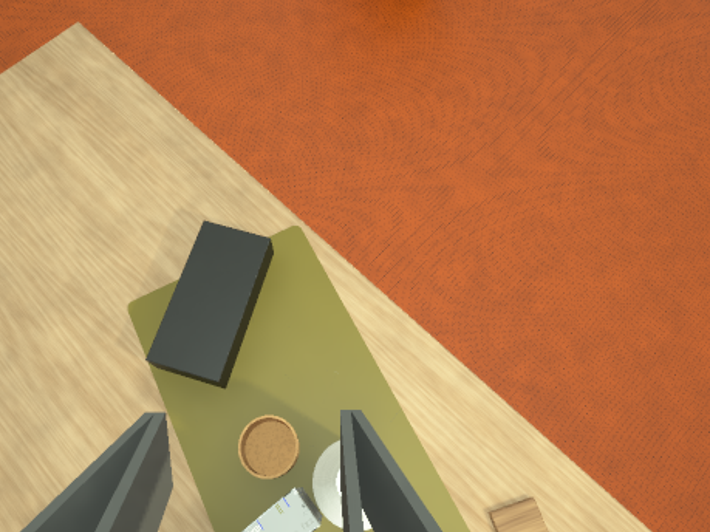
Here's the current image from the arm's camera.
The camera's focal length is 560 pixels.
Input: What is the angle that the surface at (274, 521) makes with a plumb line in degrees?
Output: 90 deg.
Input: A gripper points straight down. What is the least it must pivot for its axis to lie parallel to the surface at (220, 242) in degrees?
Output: 90 deg.
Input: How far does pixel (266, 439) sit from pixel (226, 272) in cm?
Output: 17.1 cm.
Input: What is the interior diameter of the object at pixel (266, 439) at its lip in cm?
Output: 5.1 cm.
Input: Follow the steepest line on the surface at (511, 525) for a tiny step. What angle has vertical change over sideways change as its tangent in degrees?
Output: 0 deg.
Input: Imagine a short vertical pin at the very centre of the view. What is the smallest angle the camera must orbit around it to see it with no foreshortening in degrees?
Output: 69 deg.
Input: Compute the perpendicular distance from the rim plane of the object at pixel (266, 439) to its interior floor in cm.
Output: 2.9 cm.
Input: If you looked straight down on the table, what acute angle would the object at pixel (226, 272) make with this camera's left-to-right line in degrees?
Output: 75 deg.
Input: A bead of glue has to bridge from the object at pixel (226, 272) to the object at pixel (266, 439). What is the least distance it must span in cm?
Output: 4.8 cm.
